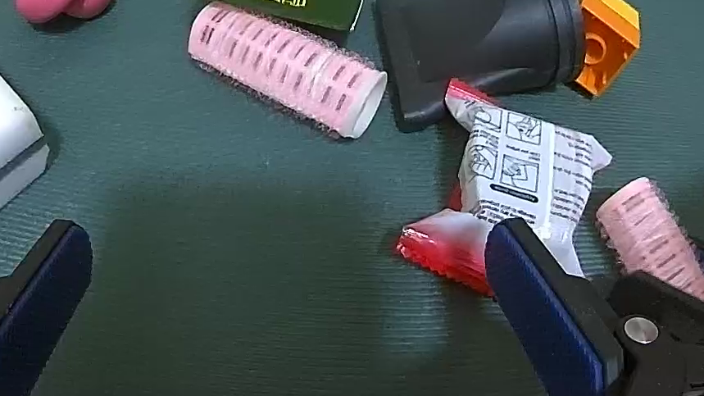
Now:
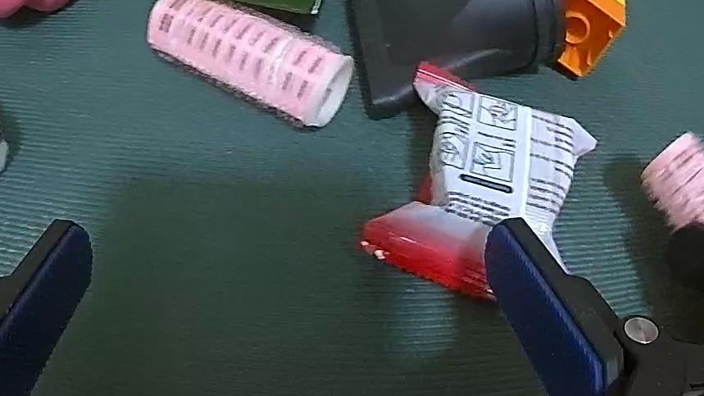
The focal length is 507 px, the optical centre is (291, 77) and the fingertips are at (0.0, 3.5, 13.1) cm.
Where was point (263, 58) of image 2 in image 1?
[303, 72]
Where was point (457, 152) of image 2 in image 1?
[488, 164]
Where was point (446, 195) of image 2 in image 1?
[478, 203]
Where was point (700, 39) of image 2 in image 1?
out of view
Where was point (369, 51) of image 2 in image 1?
[399, 67]
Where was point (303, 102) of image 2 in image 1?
[341, 114]
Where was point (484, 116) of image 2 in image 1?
[512, 130]
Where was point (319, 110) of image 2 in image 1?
[355, 122]
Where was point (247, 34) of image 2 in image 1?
[287, 48]
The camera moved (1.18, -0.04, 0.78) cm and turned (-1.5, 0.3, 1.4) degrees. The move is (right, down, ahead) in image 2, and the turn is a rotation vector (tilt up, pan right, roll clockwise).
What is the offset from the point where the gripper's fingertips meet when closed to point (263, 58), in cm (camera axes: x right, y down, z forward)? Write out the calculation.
Same point in image 1: (303, 72)
Lens distortion: small
Without the rotation = (303, 72) rotated by (1.5, -0.3, -1.4) degrees = (300, 58)
Disparity in x = 300 - 263 = 37 px
Pixels from centre = 300 - 291 = 9 px
Depth = (focal length × move right - pixels from centre × move ahead) / disparity = (507 × 1.18 - 9 × 0.78) / 37 = (598.26 - 7.02) / 37 = 591.24 / 37 = 16.0 cm
Right of the camera = (x - centre x) × depth / focal length = (263 - 291) × 16.0 / 507 = -0.9 cm
Down from the camera = (y - centre y) × depth / focal length = (58 - 77) × 16.0 / 507 = -0.6 cm
Offset = (right, down, depth) - fingertips = (-0.9, -0.6, 16.0) - (0.0, 3.5, 13.1) = (-0.9, -4.1, 2.9) cm
Would the fingertips close on that exact spot? no
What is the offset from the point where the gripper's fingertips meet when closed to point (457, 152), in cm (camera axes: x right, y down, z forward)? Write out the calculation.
Same point in image 1: (488, 164)
Lens distortion: too large to triangulate
Depth ≈ 13.7 cm
Right of the camera ≈ 4.7 cm
Down from the camera ≈ 2.1 cm
Offset = (right, down, depth) - fingertips = (4.7, 2.1, 13.7) - (0.0, 3.5, 13.1) = (4.7, -1.4, 0.6) cm
Would the fingertips close on that exact spot? maybe
